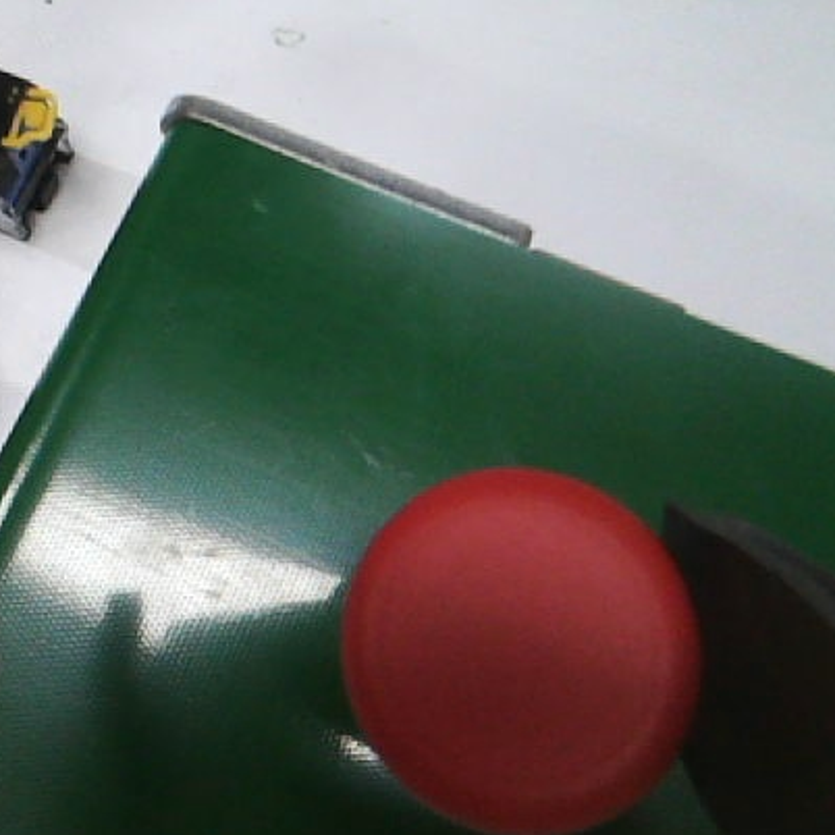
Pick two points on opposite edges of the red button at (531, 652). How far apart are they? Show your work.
Physical size ≈ 3.5 cm
Edges: (343, 652), (698, 652)
Size in pixels = 698 − 343 = 355 px
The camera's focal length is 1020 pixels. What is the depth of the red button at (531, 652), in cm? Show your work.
Depth = focal length × physical size ÷ size in pixels = 1020 × 3.5 ÷ 355 = 10.1 cm
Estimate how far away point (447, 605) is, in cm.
10.3
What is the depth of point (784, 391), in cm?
19.4
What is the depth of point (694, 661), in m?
0.102
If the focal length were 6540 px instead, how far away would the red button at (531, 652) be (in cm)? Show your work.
Depth = focal length × physical size ÷ size in pixels = 6540 × 3.5 ÷ 355 = 64.5 cm
